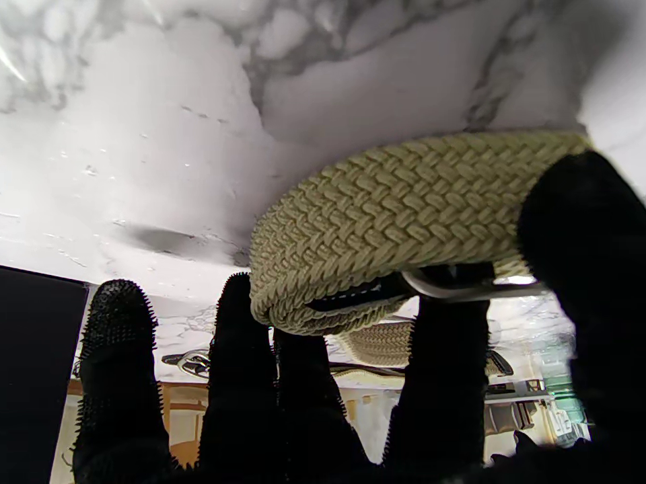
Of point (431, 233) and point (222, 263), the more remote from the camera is point (222, 263).
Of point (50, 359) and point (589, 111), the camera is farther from point (50, 359).
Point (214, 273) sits 0.171 m from the camera.
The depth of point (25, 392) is 0.139 m.
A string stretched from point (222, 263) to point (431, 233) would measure 0.105 m.
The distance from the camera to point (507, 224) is 0.080 m.
